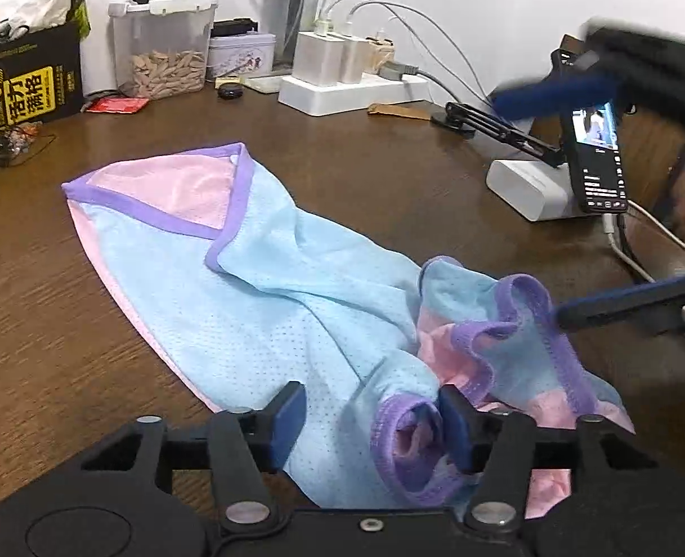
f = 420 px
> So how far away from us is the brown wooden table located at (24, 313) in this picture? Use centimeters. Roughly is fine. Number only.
18
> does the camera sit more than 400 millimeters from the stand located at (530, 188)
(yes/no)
No.
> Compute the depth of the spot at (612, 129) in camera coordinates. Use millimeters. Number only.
313
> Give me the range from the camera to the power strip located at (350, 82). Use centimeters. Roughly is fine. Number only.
45
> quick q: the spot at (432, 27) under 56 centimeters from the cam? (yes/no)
No.
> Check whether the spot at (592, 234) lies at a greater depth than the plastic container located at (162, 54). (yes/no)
No.
